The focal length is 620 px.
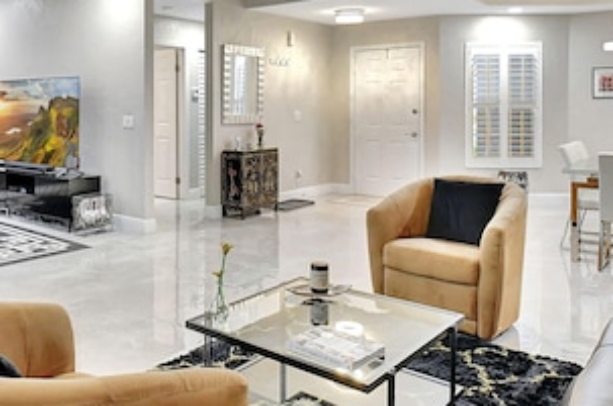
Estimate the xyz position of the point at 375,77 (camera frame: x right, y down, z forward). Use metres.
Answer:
(0.94, -1.83, 9.04)

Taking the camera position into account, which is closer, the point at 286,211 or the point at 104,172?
the point at 104,172

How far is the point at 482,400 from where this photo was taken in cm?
286

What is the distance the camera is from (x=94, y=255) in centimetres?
515

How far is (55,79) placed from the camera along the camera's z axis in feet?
21.9

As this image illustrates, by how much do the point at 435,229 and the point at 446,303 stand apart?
0.63m

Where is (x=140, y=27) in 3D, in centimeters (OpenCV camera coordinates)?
(-167, -177, 590)

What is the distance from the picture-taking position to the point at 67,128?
659 cm

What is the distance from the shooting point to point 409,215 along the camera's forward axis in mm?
4037

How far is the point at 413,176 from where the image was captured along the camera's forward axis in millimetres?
8913

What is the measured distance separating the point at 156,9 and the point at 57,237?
3.19 meters

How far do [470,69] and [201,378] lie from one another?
7.94 meters

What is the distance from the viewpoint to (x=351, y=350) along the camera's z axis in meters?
2.25

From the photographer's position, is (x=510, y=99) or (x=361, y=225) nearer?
(x=361, y=225)

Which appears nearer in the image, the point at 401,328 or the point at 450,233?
the point at 401,328

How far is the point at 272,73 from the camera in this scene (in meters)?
8.06

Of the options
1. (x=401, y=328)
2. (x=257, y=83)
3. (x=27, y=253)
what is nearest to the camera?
(x=401, y=328)

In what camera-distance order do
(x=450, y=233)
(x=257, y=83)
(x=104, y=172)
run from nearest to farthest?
(x=450, y=233)
(x=104, y=172)
(x=257, y=83)

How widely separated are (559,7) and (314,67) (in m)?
3.13

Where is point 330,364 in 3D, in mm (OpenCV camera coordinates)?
(66, 537, 2170)

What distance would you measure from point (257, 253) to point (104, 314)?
1.93m

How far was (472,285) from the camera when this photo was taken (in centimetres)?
351

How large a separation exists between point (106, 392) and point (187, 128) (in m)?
7.51
